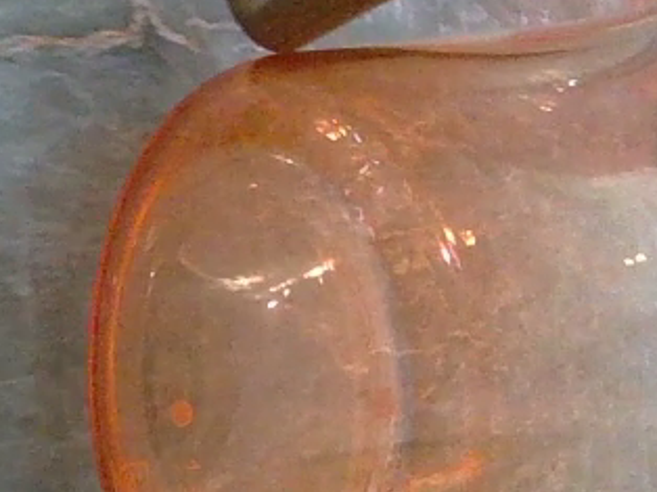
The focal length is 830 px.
Q: What's the depth of the point at (229,436) in this frame?
A: 13.2 centimeters
Q: Guess how far the point at (386,42) is from the lens.
A: 19.5 centimeters
Q: Quick one: the point at (231,398) nearer the lens than the point at (436,225)?
A: yes
Q: In three-dimensional space, how far apart are the point at (436,225) and the point at (310,411)?
A: 6.7 centimeters
Q: Which of the point at (310,411) or the point at (436,70) is the shorter distance from the camera?
A: the point at (310,411)
Q: In this picture, how far from the camera is the point at (346,208)?
A: 17.0 centimeters
